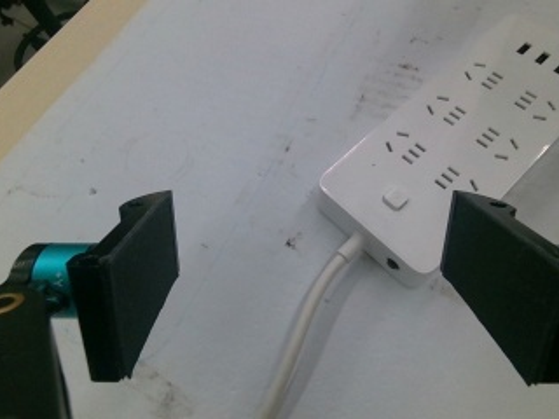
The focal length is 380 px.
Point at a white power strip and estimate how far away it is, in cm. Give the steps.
Position in the image: (462, 140)
Opposite edges: (419, 90), (516, 180)
Size in pixels = √((516 − 419)² + (180 − 90)²) = 132 px
Actual size ≈ 8.7 cm
Depth = focal length × actual size / size in pixels = 380 × 8.7 / 132 = 25.0 cm
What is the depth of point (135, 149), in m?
0.30
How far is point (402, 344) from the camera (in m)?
0.22
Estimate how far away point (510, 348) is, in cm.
8.1
